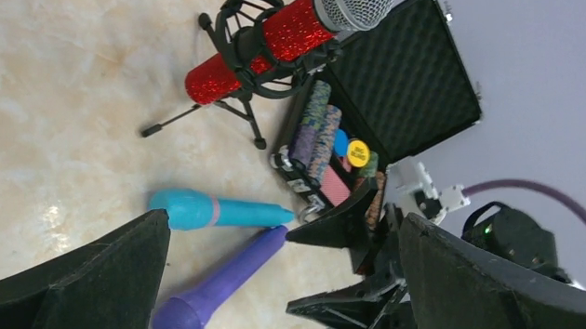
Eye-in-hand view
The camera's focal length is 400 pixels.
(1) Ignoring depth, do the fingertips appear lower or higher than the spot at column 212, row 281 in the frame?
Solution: higher
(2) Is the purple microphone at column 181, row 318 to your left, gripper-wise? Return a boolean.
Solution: true
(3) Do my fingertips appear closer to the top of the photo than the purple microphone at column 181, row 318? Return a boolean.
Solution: true
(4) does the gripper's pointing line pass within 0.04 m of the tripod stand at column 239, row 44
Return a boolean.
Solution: false
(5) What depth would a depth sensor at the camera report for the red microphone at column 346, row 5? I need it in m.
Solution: approx. 0.271 m
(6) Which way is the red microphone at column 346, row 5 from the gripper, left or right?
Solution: right
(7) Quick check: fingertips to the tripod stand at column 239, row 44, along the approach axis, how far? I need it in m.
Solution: approx. 0.222 m
